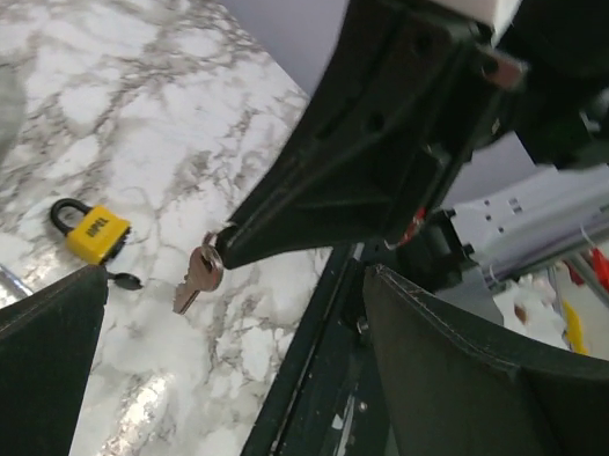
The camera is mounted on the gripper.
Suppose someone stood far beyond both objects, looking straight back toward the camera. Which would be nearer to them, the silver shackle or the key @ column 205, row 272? the silver shackle
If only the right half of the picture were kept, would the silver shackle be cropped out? yes
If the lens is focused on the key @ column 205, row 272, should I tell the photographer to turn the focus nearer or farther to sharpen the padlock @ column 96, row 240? farther
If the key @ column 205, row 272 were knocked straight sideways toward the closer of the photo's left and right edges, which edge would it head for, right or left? left
